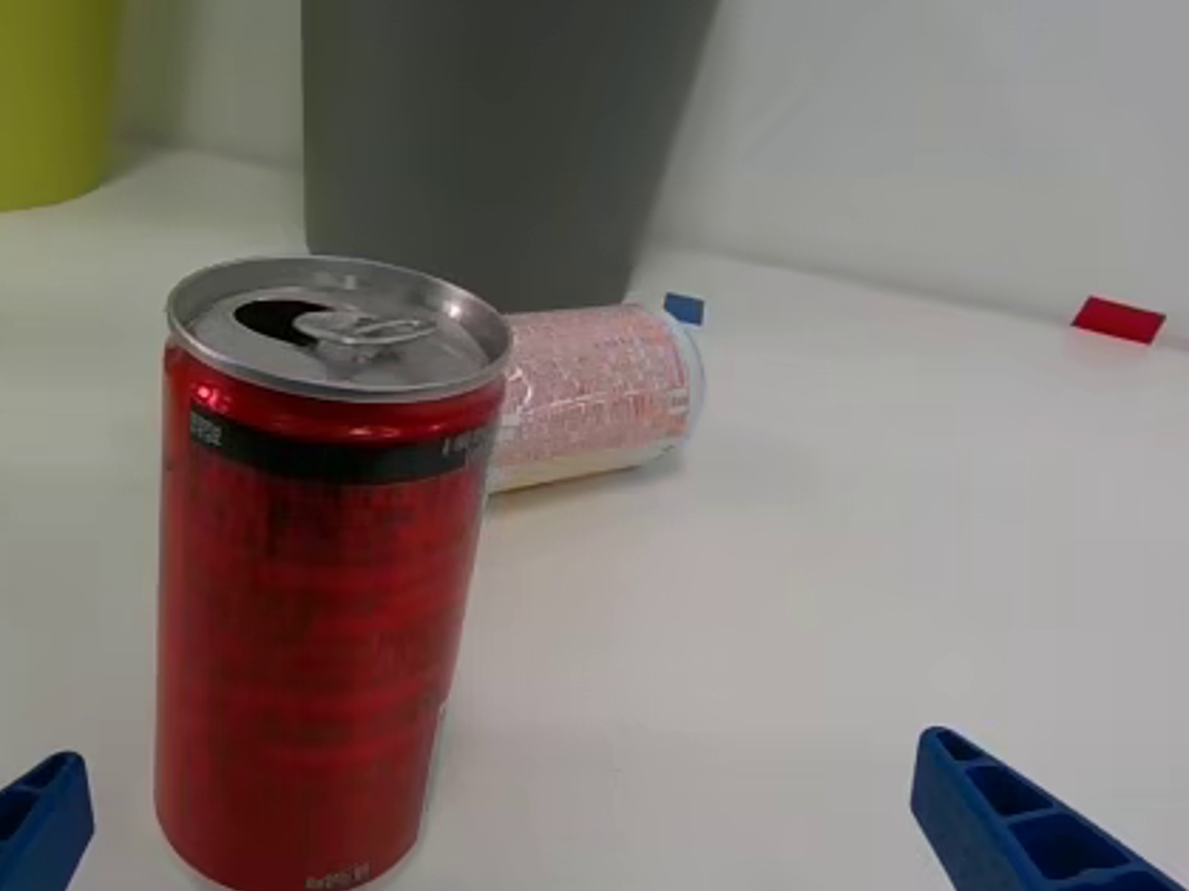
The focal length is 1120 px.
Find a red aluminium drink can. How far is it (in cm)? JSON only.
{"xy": [322, 469], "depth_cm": 15.1}
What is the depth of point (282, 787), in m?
0.181
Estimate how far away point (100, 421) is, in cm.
34.5
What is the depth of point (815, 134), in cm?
58.7
